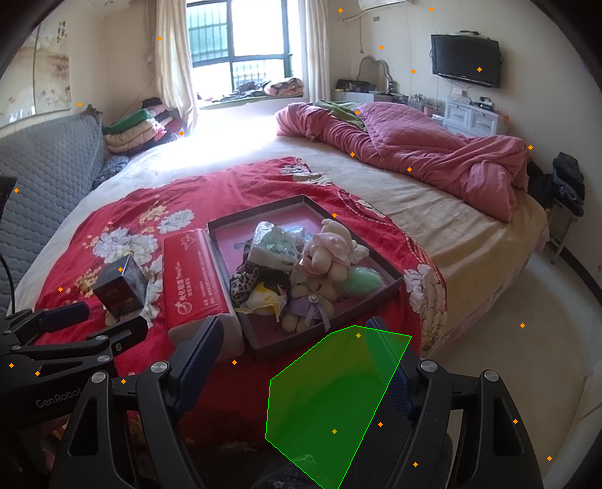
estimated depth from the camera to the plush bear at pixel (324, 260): 258 mm
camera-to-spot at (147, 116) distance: 1378 mm
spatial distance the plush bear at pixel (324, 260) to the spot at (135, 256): 422 mm
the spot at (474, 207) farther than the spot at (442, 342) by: 156 mm
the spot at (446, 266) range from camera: 359 mm
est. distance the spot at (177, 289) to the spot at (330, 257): 177 mm
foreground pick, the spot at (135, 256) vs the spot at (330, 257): the spot at (330, 257)
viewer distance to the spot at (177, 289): 235 mm
